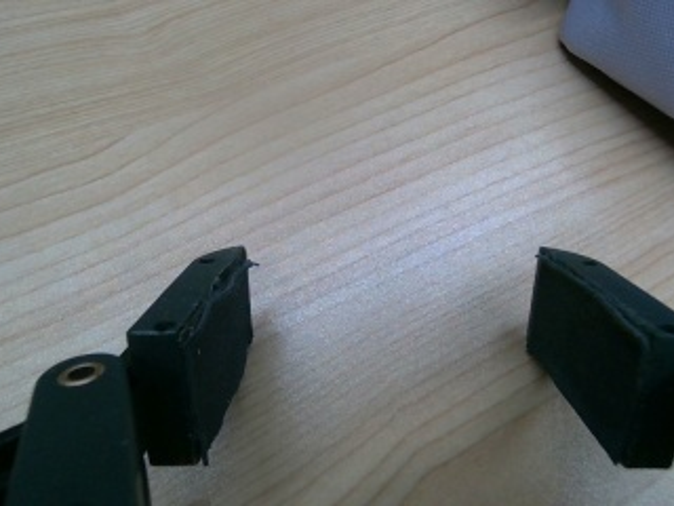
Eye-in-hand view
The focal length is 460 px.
**Please estimate how far the point at (x=323, y=152) lies from the point at (x=407, y=429). Answer in centimetres. Answer in JSON.**
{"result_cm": 7.9}

**Check: the point at (x=407, y=429) nearer than 20 centimetres to camera? Answer in JSON.**
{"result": true}

**Please report the distance between the lens and the point at (x=382, y=104). Answer in centimetres. Answer in JSON.**
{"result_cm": 14.4}

**Now find how far the point at (x=603, y=159) is from the point at (x=382, y=104). Answer in centimetres. Answer in JSON.**
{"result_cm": 6.8}

**Let me check the distance from the point at (x=447, y=344) to the point at (x=232, y=283). Answer in centimetres. Answer in JSON.**
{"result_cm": 5.3}

**Is the point at (x=603, y=159) more than 6 centimetres from where the picture was taken? Answer in JSON.**
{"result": true}

**Range to the point at (x=232, y=283)? Answer in centimetres. Answer in JSON.**
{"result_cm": 8.2}

**does the camera sit more than 7 centimetres from the point at (x=323, y=152)
Answer in JSON.**
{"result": true}

